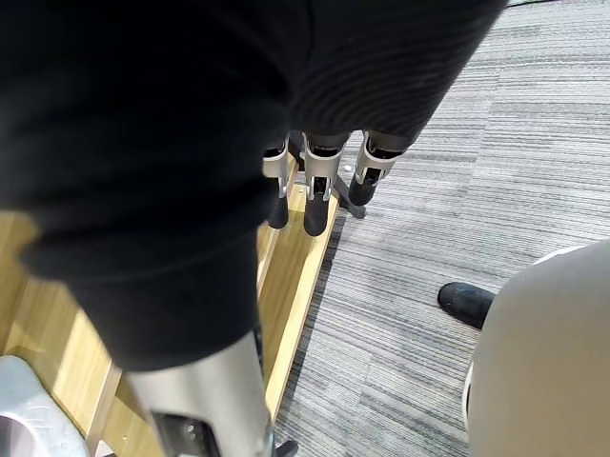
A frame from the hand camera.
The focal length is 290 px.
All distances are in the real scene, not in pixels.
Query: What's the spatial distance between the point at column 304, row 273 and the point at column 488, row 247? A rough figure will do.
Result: Approx. 0.34 m.
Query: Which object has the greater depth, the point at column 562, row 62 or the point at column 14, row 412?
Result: The point at column 562, row 62.
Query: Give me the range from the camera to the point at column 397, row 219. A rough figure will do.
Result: Approx. 0.60 m.
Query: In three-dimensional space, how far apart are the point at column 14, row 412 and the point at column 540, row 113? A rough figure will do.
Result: Approx. 0.86 m.
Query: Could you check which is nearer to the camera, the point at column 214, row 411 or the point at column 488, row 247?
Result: The point at column 214, row 411.
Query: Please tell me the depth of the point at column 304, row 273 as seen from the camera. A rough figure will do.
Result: Approx. 0.57 m.
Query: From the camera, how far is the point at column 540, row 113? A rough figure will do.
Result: Approx. 0.52 m.
